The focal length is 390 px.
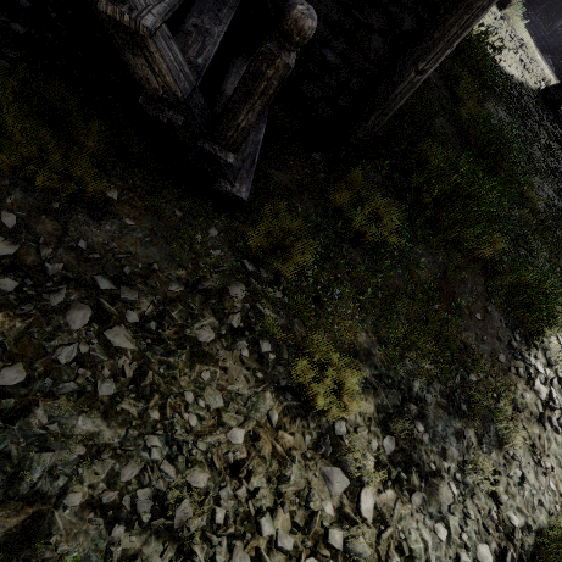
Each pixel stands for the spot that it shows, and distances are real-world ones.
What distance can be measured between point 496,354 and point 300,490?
3.83 metres

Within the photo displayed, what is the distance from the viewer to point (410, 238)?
569cm

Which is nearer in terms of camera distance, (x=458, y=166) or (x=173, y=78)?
(x=173, y=78)

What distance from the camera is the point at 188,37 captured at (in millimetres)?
4008

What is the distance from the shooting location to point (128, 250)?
3.37 m

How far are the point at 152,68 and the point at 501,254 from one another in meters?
5.47

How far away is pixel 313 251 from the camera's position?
474 cm

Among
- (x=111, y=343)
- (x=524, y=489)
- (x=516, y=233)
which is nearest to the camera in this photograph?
(x=111, y=343)

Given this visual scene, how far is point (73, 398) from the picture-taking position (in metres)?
2.57

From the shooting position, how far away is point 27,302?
105 inches

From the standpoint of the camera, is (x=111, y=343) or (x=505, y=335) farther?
(x=505, y=335)

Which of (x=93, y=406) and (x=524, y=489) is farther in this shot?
(x=524, y=489)

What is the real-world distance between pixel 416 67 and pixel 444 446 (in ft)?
15.2

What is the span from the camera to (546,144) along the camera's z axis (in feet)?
42.1

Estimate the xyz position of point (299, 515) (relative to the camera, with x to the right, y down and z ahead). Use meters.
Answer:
(0.15, 1.92, 3.06)

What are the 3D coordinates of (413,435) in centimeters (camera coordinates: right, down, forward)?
(147, 173, 426)

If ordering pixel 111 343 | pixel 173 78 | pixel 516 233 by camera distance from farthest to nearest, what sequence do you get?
1. pixel 516 233
2. pixel 173 78
3. pixel 111 343

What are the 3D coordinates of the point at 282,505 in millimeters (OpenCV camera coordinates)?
(7, 1796, 2996)

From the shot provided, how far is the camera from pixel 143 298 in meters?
3.23

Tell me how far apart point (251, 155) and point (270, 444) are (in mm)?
3161

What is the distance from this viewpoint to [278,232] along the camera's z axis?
177 inches

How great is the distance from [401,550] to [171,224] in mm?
3725

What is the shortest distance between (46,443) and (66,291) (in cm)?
109
